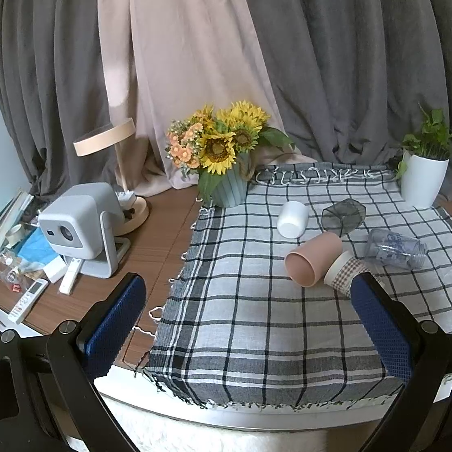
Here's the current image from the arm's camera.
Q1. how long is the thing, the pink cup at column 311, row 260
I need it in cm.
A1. about 11.8 cm

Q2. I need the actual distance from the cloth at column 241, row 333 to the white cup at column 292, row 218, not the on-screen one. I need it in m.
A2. about 0.265 m

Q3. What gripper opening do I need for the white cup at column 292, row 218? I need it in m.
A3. about 0.065 m

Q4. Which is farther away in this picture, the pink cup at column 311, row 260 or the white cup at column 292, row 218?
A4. the white cup

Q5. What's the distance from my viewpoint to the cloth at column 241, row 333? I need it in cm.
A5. about 36.2 cm

